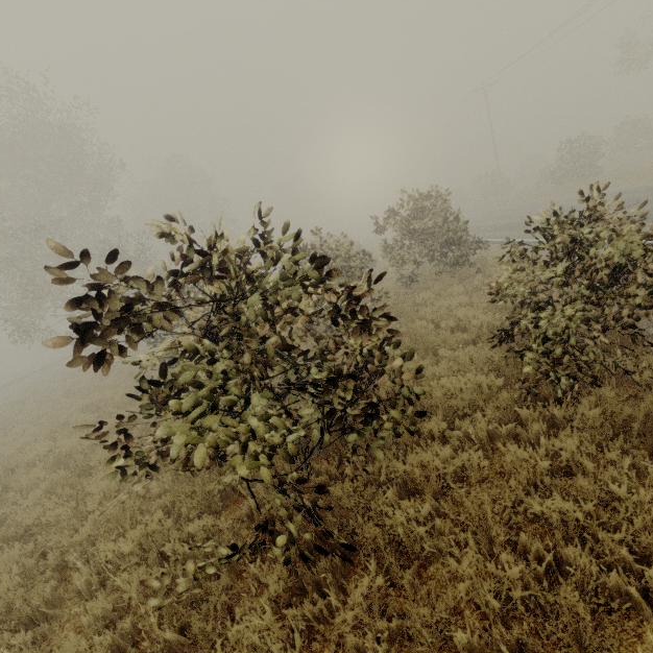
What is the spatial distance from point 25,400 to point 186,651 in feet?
74.3

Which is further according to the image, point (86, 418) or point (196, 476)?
point (86, 418)

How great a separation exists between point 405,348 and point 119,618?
6990 millimetres

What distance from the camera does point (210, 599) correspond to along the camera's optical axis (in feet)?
10.6

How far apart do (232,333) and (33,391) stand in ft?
90.8

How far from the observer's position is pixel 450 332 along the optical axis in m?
8.02

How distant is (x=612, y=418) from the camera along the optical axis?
368 cm

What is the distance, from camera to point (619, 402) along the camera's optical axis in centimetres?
391

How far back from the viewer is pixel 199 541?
14.4 feet

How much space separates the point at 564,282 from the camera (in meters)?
4.36

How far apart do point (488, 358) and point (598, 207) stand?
9.50ft

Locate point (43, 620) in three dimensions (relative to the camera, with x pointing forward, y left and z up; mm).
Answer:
(4269, 3642, -3778)

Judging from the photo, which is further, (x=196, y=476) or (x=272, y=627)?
(x=196, y=476)

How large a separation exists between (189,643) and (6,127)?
1012 inches

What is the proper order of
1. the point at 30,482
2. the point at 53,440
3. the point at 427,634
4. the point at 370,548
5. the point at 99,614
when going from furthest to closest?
the point at 53,440 > the point at 30,482 > the point at 99,614 > the point at 370,548 > the point at 427,634

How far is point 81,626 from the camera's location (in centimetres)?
405

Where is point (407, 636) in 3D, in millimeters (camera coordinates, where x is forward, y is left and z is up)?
(2770, -673, -2583)

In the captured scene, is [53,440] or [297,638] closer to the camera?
[297,638]

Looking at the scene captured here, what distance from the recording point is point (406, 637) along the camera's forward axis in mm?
2761

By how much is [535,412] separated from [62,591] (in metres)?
6.85

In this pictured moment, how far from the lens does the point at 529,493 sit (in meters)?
3.48

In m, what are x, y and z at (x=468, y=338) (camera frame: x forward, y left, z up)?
(7.20, -3.07, -0.26)

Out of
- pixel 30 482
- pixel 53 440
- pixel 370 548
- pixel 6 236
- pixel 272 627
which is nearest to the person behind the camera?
pixel 272 627
